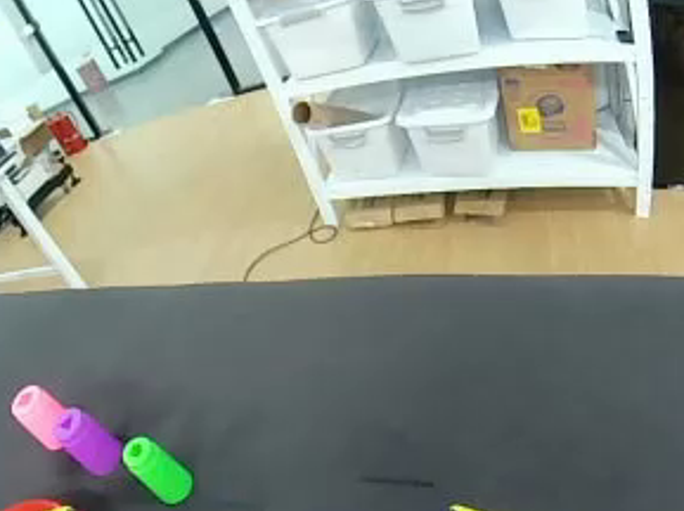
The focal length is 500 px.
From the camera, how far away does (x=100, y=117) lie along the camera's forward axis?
3799mm

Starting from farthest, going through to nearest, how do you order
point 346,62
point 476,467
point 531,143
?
point 531,143 > point 346,62 > point 476,467

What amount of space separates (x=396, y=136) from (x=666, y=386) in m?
1.380

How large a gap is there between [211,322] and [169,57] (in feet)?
11.477

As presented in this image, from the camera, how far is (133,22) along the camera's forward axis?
3.181 metres

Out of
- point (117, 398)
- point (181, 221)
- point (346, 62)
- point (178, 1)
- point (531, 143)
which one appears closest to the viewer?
point (117, 398)

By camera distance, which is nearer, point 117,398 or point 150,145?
point 117,398

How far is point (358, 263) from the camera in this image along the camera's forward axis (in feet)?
5.285

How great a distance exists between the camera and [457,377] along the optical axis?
1.089ft

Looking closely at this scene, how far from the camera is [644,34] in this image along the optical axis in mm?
1039

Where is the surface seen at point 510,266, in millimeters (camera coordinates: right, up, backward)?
(485, -18, -1393)

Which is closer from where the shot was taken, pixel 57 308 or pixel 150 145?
pixel 57 308

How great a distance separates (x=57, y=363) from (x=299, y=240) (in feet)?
4.438

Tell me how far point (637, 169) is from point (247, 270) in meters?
1.361

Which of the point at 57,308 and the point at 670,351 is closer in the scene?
the point at 670,351

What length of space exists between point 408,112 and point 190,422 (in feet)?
4.221

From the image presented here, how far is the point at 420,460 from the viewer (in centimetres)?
29.0

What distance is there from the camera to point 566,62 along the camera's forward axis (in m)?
1.292

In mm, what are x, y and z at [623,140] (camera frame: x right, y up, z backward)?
(936, 414, -1451)

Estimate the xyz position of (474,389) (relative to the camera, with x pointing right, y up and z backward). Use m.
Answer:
(0.091, -0.087, -0.321)

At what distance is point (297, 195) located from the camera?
2066 mm

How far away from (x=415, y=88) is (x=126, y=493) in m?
1.514

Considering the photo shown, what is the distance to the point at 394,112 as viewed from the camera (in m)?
1.537
